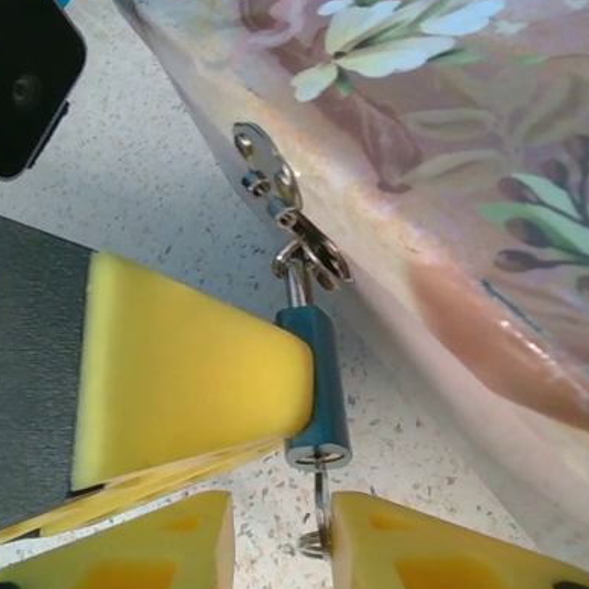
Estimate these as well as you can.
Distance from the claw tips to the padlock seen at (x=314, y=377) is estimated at 0.02 m.
